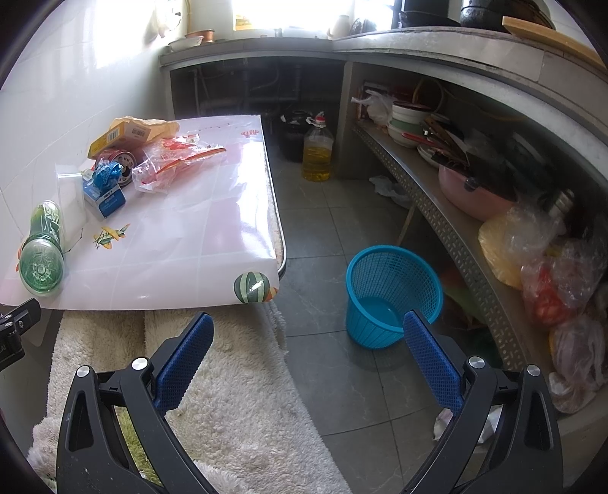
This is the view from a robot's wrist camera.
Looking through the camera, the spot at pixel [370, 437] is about 43.7 centimeters away.
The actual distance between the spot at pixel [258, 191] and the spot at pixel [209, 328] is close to 22.5 centimeters.
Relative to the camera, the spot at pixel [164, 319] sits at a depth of 18.3 centimeters.
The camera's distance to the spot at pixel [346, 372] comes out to 56.5 centimeters.
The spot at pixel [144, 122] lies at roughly 31.3 centimeters from the camera.
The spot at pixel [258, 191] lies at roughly 29.5 centimeters from the camera.
